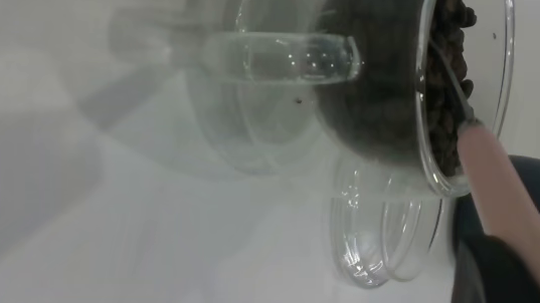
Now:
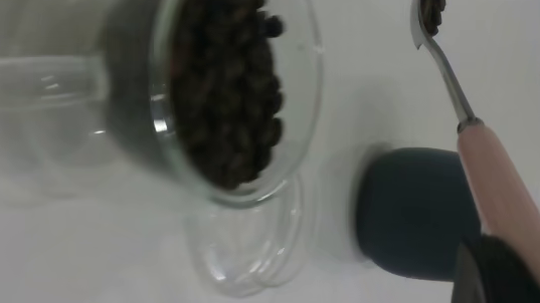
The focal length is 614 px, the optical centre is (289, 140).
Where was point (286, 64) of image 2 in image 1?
hidden
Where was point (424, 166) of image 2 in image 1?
[528, 175]
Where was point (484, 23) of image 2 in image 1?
out of view
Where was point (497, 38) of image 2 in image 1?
out of view
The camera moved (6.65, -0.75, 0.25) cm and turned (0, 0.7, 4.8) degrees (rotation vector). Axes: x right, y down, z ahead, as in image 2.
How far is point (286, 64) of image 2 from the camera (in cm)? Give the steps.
Same point in image 1: hidden, so can't triangulate
Estimated depth ≈ 36.9 cm
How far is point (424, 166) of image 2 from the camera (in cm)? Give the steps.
Same point in image 1: (528, 175)
Lens distortion: small
With the camera's turn undone = (528, 175) rotated by (0, -0.7, -4.8) degrees = (521, 155)
Disparity in x = 521 - 424 = 97 px
Pixels from centre = 521 - 289 = 232 px
Depth = (focal length * move right - pixels from centre * move ahead) / disparity = (614 * 6.65 - 232 * 0.25) / 97 = (4083.1 - 58) / 97 = 4025.1 / 97 = 41.5 cm
